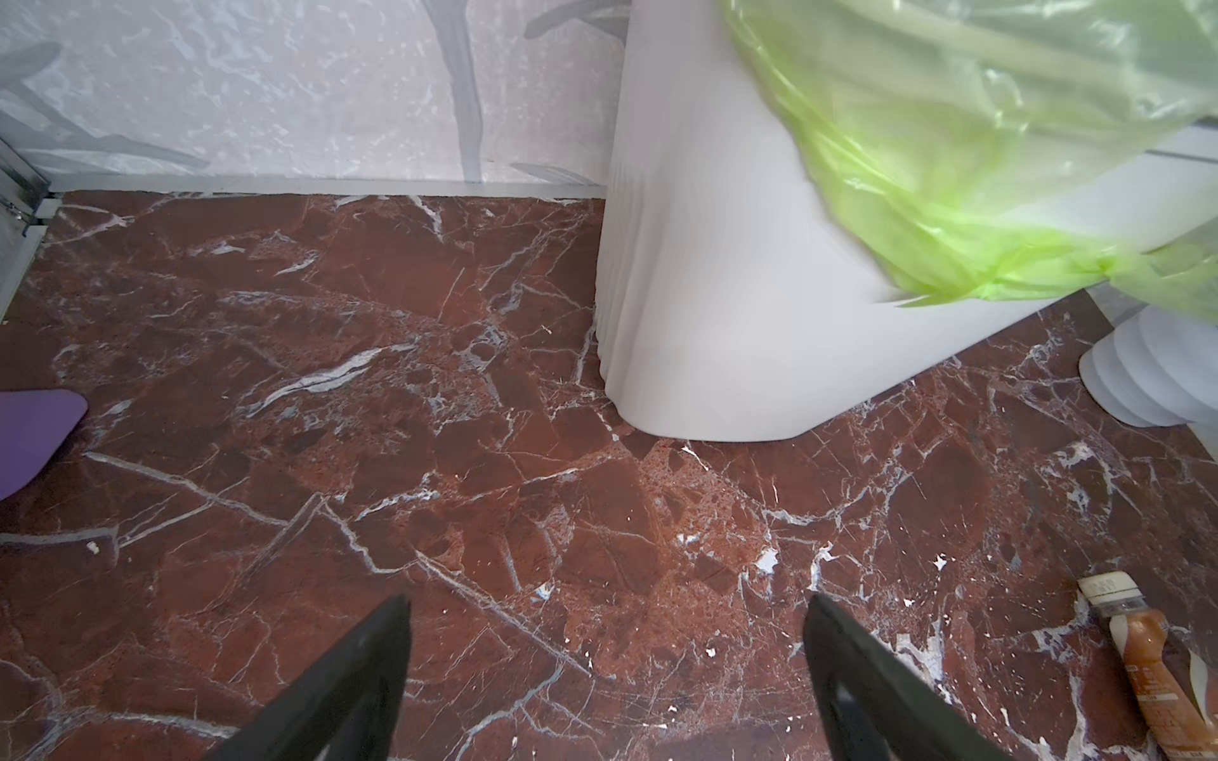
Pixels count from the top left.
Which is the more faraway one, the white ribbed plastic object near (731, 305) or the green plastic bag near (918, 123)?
white ribbed plastic object
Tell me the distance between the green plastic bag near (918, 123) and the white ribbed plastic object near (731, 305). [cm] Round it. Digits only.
9
